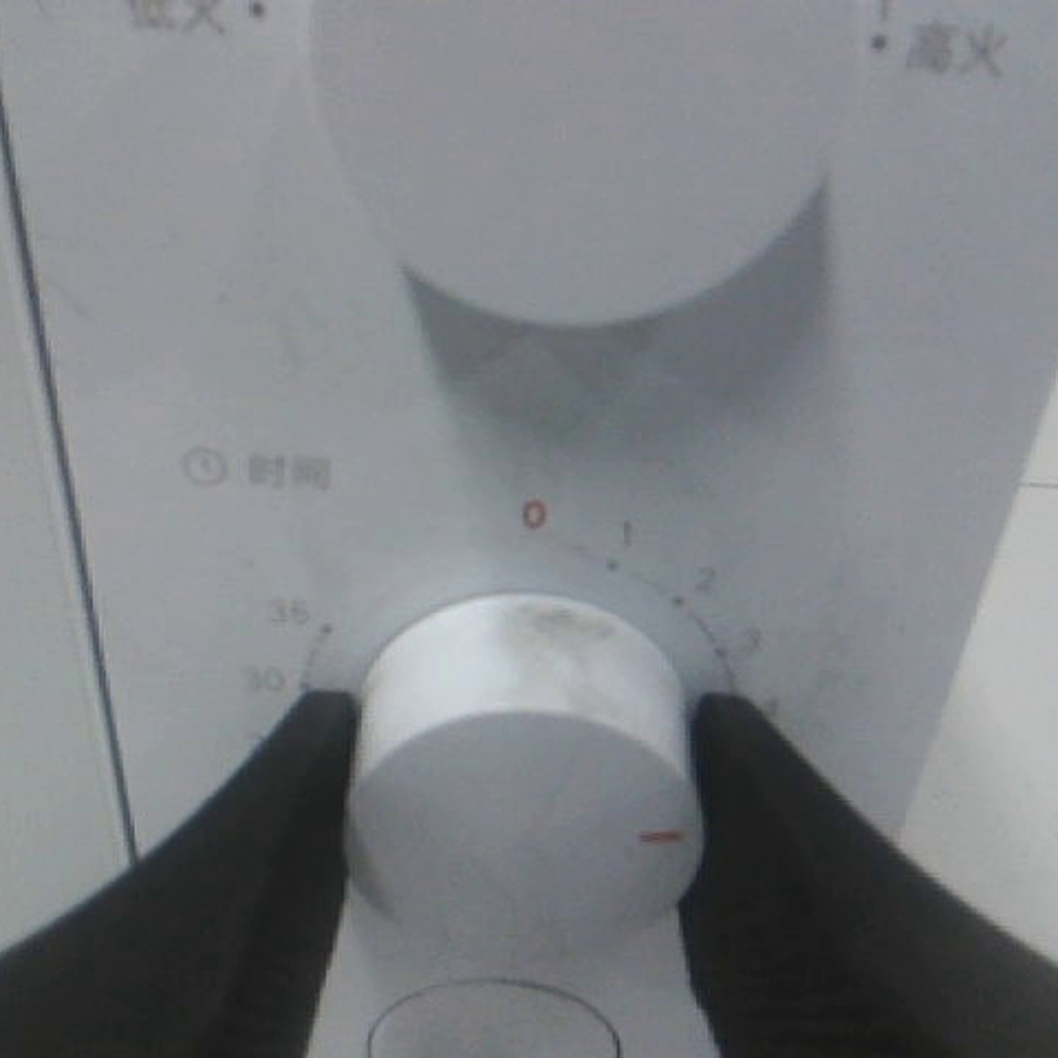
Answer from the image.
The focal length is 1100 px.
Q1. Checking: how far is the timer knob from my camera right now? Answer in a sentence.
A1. The range from the camera to the timer knob is 10.5 centimeters.

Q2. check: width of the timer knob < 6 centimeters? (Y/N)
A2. Y

